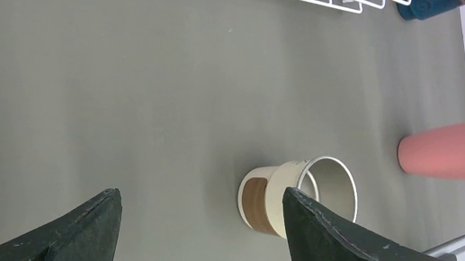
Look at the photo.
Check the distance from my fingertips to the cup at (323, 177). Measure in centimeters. 20.8 cm
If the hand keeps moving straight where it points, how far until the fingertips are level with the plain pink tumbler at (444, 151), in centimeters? 20.7 cm
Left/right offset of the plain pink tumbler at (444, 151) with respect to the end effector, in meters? right: 0.310 m
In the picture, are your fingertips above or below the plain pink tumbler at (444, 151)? below
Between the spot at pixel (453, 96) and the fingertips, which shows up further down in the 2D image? the fingertips
